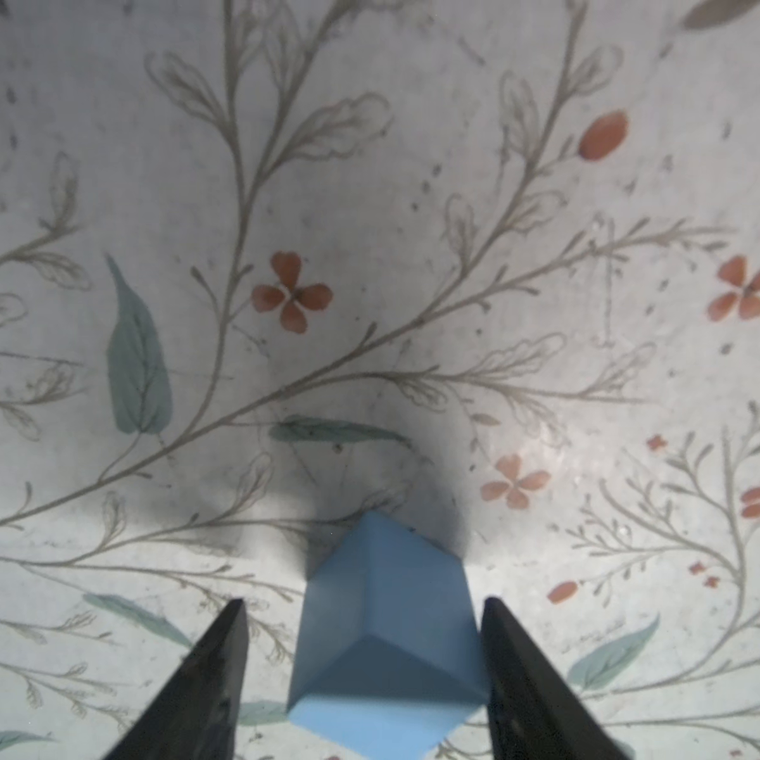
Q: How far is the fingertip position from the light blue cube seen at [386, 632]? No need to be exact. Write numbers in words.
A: Twenty-one millimetres
